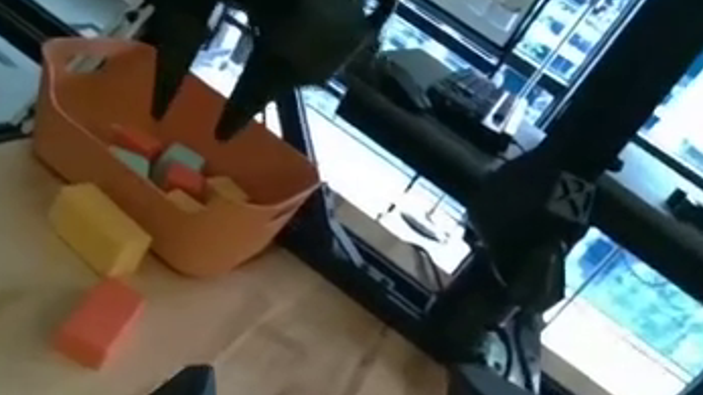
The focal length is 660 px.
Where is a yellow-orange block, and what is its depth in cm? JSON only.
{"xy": [187, 203], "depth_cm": 44.6}
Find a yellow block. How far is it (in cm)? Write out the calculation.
Position in the image: (96, 227)
Edge pixels: (59, 195), (136, 266)
Apparent size = √((136 - 59)² + (266 - 195)²) = 105 px
Real size ≈ 6.6 cm
Depth = focal length · real size / apparent size = 660 · 6.6 / 105 = 41.5 cm
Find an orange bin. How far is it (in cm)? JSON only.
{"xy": [213, 238], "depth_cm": 44.6}
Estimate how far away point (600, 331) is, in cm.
318.0
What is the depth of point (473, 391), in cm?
9.4
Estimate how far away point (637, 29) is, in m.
0.431
